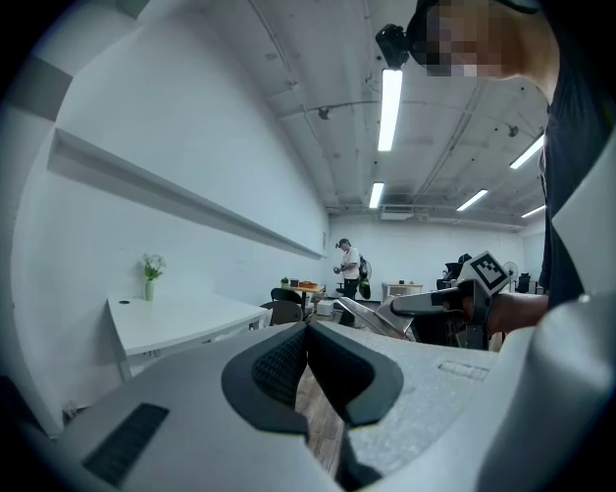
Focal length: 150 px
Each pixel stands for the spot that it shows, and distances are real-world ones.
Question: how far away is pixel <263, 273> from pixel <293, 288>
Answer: roughly 0.68m

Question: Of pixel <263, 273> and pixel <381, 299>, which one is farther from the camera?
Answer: pixel <381, 299>

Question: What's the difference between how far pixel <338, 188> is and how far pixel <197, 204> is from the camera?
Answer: roughly 3.01m

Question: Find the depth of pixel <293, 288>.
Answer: roughly 2.42m

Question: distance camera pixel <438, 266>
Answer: roughly 3.96m

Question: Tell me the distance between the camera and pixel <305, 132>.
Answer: roughly 2.21m

